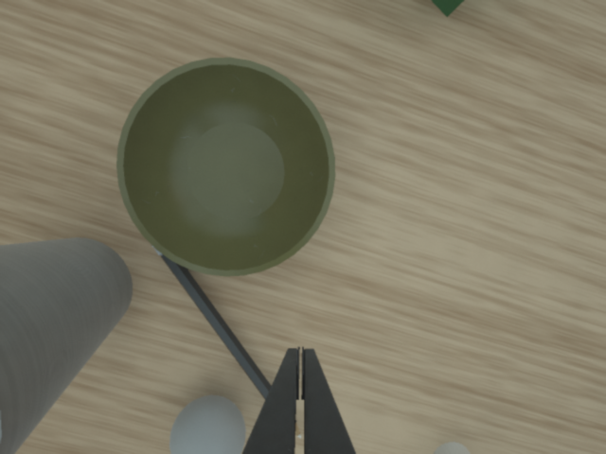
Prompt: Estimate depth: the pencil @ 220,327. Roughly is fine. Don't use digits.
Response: Twenty centimetres.

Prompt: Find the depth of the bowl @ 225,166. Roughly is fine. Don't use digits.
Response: Twenty centimetres.

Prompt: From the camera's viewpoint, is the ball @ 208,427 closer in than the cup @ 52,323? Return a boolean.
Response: False

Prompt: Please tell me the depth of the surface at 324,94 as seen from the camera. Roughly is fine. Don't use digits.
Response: Twenty centimetres.

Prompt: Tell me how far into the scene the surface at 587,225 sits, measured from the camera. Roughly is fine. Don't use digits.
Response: Twenty-two centimetres.

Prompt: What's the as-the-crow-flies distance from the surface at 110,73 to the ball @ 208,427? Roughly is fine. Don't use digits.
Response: Nineteen centimetres.

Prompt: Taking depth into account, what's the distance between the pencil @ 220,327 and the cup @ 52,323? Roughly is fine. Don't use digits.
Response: Nine centimetres.

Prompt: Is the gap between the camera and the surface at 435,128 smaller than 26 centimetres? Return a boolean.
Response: True

